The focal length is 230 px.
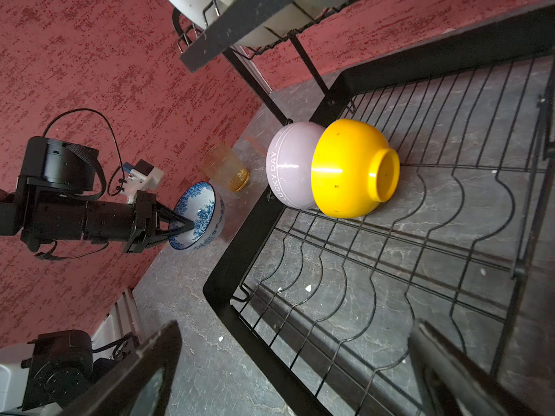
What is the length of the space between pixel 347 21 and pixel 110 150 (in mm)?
641

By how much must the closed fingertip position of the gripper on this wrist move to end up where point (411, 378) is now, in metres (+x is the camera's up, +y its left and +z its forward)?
(-0.085, -0.107, 0.096)

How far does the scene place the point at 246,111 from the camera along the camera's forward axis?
826mm

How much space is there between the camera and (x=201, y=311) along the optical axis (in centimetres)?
42.0

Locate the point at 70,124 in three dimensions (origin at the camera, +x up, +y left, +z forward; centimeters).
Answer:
(18.2, 47.8, 56.8)

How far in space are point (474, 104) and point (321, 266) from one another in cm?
26.5

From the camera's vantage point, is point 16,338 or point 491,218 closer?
point 491,218

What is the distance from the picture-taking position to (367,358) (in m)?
0.219

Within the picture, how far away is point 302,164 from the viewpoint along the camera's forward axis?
0.274 m

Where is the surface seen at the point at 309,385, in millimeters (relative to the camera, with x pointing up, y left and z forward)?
(-168, -33, 239)

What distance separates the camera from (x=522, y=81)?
24.9 centimetres

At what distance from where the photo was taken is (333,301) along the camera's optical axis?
26.9 cm

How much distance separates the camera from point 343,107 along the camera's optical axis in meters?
0.412

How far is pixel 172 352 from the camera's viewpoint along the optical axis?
3.70 inches

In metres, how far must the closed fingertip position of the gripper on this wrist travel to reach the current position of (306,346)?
0.195

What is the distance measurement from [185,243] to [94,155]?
0.585ft

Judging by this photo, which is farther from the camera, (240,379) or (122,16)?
(122,16)

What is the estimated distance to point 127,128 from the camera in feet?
2.075

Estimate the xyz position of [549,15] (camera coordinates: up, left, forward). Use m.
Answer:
(0.175, -0.265, 0.206)

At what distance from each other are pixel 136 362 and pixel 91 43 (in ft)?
2.454

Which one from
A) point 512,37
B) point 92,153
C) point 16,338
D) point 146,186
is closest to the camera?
point 512,37

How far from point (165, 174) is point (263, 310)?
0.553 m

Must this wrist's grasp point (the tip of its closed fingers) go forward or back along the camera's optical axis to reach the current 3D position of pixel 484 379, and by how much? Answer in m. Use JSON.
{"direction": "back", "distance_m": 0.033}

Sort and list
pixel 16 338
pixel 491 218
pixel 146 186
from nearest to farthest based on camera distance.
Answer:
pixel 491 218
pixel 146 186
pixel 16 338

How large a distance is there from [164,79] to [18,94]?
293 millimetres

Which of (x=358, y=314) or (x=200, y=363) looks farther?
(x=200, y=363)

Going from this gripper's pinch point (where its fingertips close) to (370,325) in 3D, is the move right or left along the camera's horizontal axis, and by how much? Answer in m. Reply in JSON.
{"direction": "right", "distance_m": 0.089}
